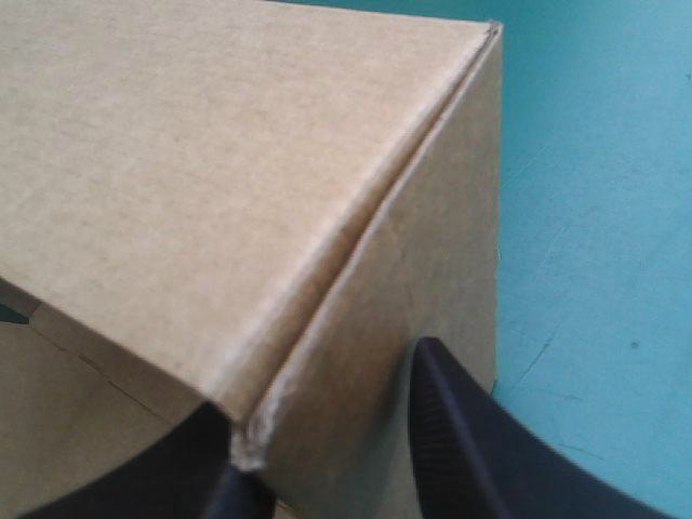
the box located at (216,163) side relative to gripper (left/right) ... left
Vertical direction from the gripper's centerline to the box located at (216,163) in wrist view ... up
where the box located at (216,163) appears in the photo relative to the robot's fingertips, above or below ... above
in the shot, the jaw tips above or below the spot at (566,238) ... below
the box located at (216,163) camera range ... 9.6cm
